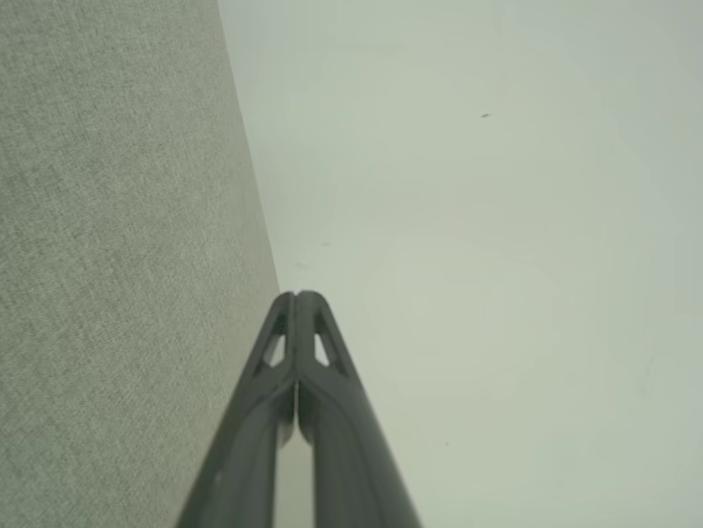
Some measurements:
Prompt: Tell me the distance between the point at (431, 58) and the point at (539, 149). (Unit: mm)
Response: Around 175 millimetres.

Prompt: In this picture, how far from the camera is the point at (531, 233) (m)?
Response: Around 0.650 metres.

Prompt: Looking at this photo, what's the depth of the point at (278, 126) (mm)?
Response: Around 577 millimetres.

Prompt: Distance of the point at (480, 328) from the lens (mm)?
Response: Around 702 millimetres.

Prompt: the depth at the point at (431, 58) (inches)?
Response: Around 22.2 inches.

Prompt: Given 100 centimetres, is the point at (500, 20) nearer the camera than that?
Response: Yep.

